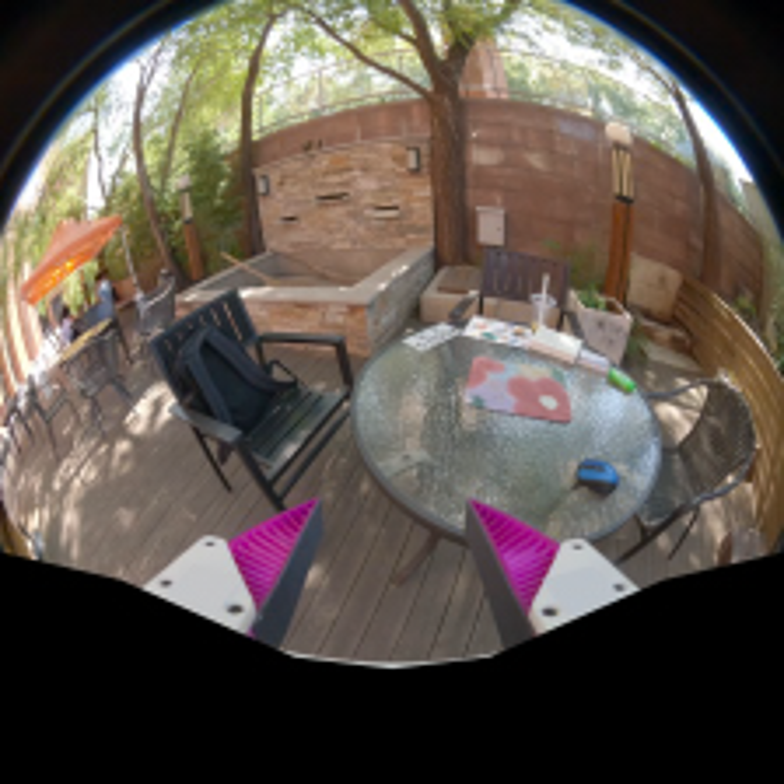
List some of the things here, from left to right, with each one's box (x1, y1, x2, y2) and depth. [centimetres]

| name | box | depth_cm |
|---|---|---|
| wicker chair | [136, 276, 175, 364] | 209.4 |
| black armchair | [150, 290, 354, 511] | 111.2 |
| black backpack | [175, 326, 298, 434] | 102.6 |
| black armchair | [448, 248, 570, 329] | 146.8 |
| floral mouse pad | [466, 357, 570, 424] | 69.4 |
| open book | [528, 326, 581, 364] | 80.9 |
| clear plastic cup | [528, 294, 556, 329] | 87.0 |
| potted plant | [570, 284, 634, 364] | 170.2 |
| blue computer mouse | [574, 458, 620, 494] | 45.8 |
| green object | [609, 368, 637, 392] | 68.7 |

